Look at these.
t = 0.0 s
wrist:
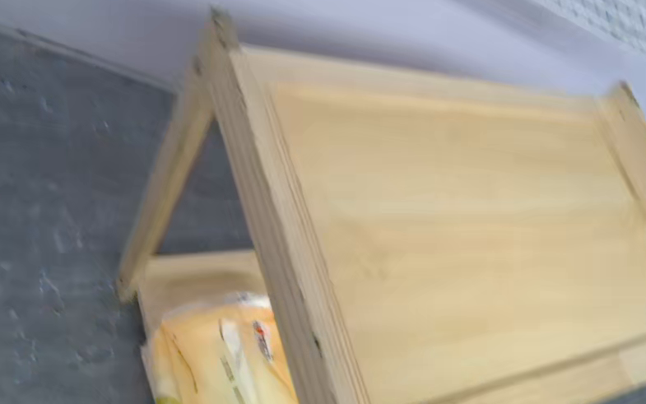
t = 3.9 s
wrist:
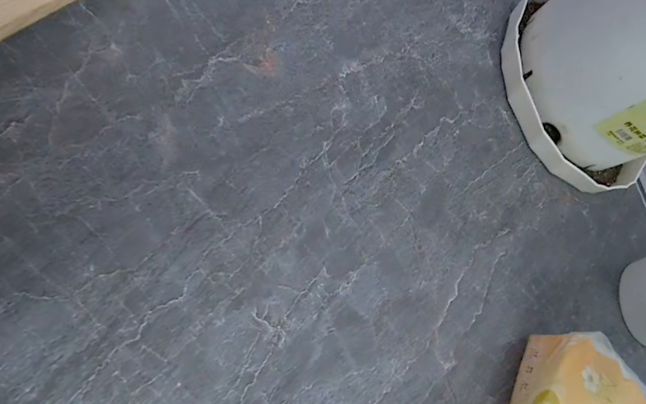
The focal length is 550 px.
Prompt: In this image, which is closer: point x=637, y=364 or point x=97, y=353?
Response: point x=97, y=353

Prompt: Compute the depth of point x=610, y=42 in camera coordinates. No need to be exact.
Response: 370 mm

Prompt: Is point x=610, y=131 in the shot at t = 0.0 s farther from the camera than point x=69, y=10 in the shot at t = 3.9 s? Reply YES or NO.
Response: YES

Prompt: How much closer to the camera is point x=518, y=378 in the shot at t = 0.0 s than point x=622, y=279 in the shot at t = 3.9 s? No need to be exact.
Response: 200 mm

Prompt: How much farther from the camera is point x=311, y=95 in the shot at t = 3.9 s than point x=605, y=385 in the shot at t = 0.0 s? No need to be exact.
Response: 83 mm

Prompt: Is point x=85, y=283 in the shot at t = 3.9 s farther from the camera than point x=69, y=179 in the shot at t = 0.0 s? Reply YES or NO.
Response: NO

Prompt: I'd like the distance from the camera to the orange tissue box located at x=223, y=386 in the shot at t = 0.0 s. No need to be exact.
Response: 333 mm

